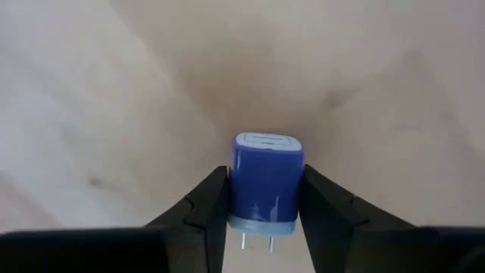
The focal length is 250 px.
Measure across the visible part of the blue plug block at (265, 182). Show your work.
Actual size: about 4.0 cm
Opposite edges: (260, 235), (270, 134)
Size in the image = sqrt((270 - 260)^2 + (235 - 134)^2) = 101 px
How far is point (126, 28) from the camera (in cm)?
10.6
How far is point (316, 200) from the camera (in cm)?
8.0
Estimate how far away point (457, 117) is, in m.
0.118
